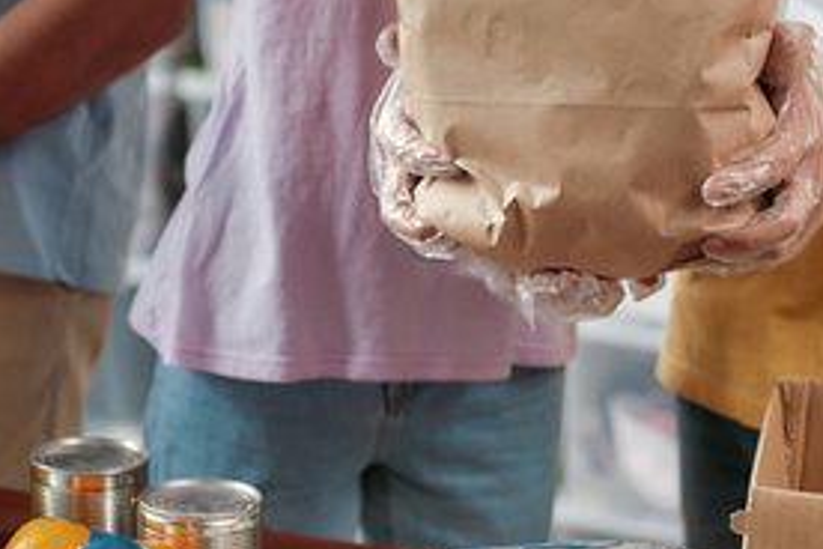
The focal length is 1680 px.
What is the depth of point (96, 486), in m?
1.25
